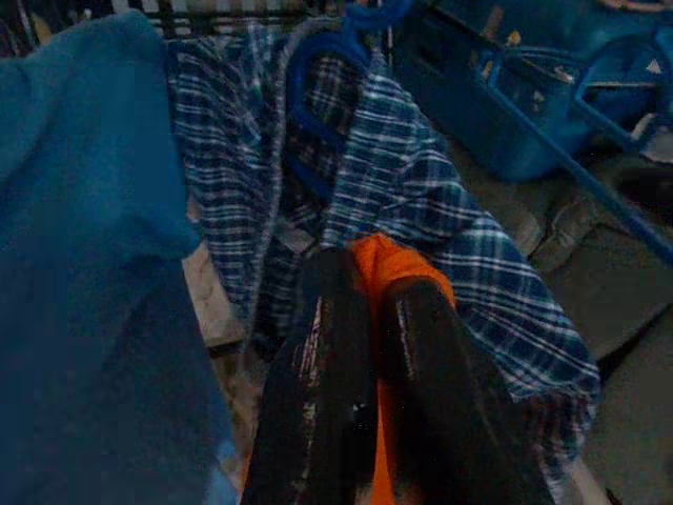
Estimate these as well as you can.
<question>How far away does the plaid shirt at pixel (421, 201) sit from the point where this was shot? Answer in a sentence.</question>
<answer>From the viewpoint of this photo, the plaid shirt at pixel (421, 201) is 8.7 inches away.</answer>
<question>How far from the camera would you say the spot at pixel (310, 344) is? Answer in a sentence.</question>
<answer>From the viewpoint of this photo, the spot at pixel (310, 344) is 2.6 inches away.</answer>
<question>Could you estimate how far the spot at pixel (363, 486) is from the camera? Answer in a sentence.</question>
<answer>Measured from the camera, the spot at pixel (363, 486) is 2.4 inches away.</answer>
<question>how far away is the plaid shirt at pixel (421, 201) from the spot at pixel (637, 293)
Answer in a sentence.</question>
<answer>The spot at pixel (637, 293) and the plaid shirt at pixel (421, 201) are 22.6 inches apart.</answer>
<question>Between the spot at pixel (363, 486) and the spot at pixel (448, 172), what's the distance? Answer in a sentence.</question>
<answer>The actual distance between the spot at pixel (363, 486) and the spot at pixel (448, 172) is close to 7.1 inches.</answer>
